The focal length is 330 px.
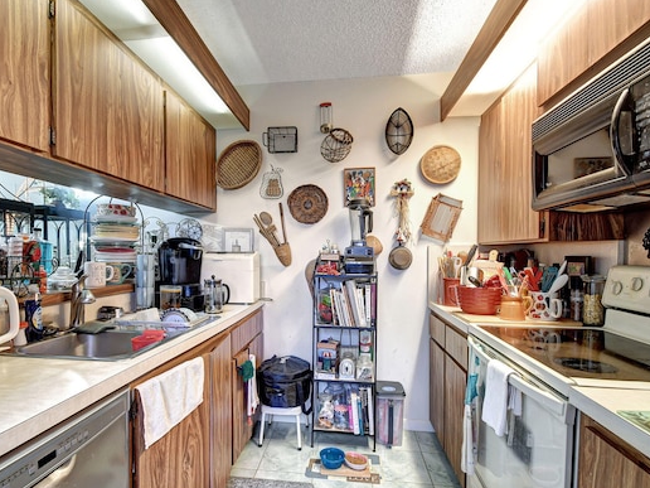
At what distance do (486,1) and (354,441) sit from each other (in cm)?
269

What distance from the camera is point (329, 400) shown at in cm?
228

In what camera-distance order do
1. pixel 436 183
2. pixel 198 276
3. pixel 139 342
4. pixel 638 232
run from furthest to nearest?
1. pixel 436 183
2. pixel 198 276
3. pixel 638 232
4. pixel 139 342

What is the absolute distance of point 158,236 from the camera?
93.9 inches

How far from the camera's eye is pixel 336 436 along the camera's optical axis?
2.29m

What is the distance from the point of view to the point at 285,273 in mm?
2529

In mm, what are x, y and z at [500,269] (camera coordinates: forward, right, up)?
(2114, 1064, -154)

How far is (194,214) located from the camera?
257cm

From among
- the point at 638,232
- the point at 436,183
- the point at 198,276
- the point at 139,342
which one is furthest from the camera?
the point at 436,183

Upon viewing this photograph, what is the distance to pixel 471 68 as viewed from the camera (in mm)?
1845

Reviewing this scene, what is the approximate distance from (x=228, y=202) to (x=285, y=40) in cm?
119

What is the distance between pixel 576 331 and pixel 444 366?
749 millimetres

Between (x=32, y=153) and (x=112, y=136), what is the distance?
0.39m

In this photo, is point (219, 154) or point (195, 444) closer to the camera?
point (195, 444)

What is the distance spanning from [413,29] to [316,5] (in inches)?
23.8

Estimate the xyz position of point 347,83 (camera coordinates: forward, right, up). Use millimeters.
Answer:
(2517, 155, 1210)

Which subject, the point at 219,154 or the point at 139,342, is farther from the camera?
the point at 219,154

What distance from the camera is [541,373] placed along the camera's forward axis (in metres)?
1.08

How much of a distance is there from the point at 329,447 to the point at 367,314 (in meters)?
0.90

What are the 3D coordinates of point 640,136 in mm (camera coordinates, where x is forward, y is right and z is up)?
(999, 880, 301)

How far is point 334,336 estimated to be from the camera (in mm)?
2484

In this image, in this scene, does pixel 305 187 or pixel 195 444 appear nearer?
pixel 195 444

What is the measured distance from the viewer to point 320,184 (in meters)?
2.52
